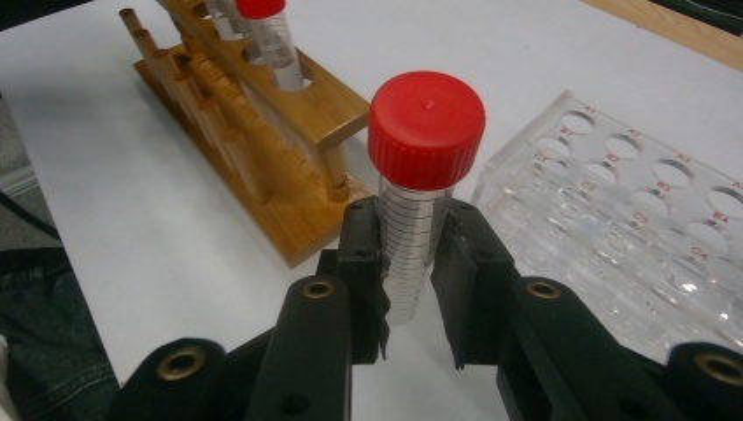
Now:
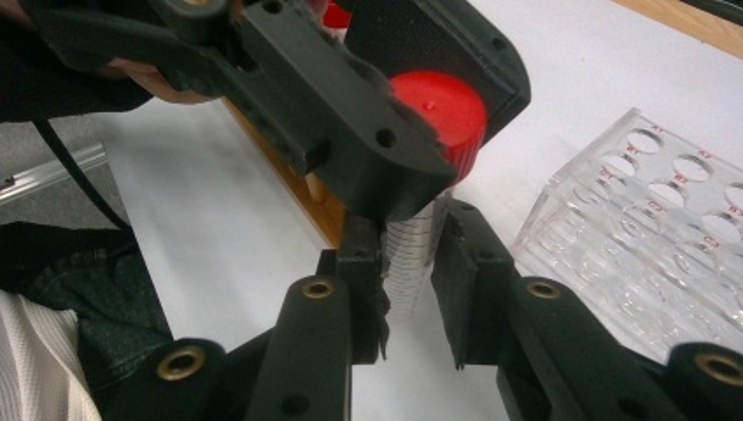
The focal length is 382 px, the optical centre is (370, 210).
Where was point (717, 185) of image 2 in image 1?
[646, 161]
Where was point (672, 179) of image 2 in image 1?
[604, 159]
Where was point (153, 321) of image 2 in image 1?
[94, 340]
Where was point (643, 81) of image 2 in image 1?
[585, 66]
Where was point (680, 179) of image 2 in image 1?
[612, 158]
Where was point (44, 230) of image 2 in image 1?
out of view
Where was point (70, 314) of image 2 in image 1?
[0, 340]
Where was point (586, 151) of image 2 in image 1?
[521, 135]
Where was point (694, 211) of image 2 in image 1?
[626, 188]
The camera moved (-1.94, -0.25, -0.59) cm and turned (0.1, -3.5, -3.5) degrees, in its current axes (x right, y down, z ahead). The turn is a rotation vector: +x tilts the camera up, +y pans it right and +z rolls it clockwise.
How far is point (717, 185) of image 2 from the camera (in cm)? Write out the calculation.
Match in image 1: (646, 161)
Lens distortion: small
Corrected for the turn = (646, 161) rotated by (-0.1, 3.5, 3.5) degrees = (686, 178)
Parallax in x = 686 - 717 = -31 px
Pixels from centre = 686 - 370 = 316 px
Depth = (focal length * move right - pixels from centre * move ahead) / parallax = (382 * (-1.94) - 316 * (-0.59)) / (-31) = (-741.08 - (-186.44)) / (-31) = -554.64 / (-31) = 17.9 cm
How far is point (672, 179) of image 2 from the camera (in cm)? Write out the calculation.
Match in image 1: (604, 159)
Lens distortion: small
Corrected for the turn = (604, 159) rotated by (-0.1, 3.5, 3.5) degrees = (640, 173)
Parallax in x = 640 - 672 = -32 px
Pixels from centre = 640 - 370 = 270 px
Depth = (focal length * move right - pixels from centre * move ahead) / parallax = (382 * (-1.94) - 270 * (-0.59)) / (-32) = (-741.08 - (-159.3)) / (-32) = -581.78 / (-32) = 18.2 cm
